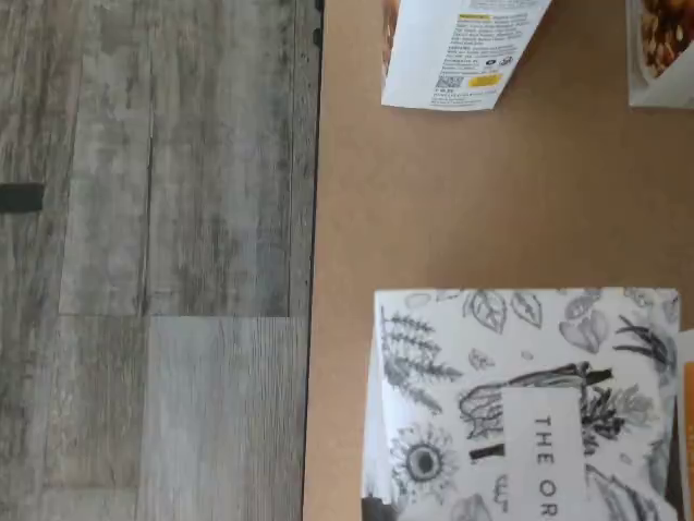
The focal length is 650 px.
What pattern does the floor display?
Grey wood-grain planks

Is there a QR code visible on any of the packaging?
Yes, there is.

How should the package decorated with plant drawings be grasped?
It should be gripped gently by its opposite sides so that it is not crushed.

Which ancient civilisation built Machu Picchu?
The Inca civilisation

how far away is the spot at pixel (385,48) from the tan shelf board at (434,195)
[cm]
That's roughly 7.4 cm.

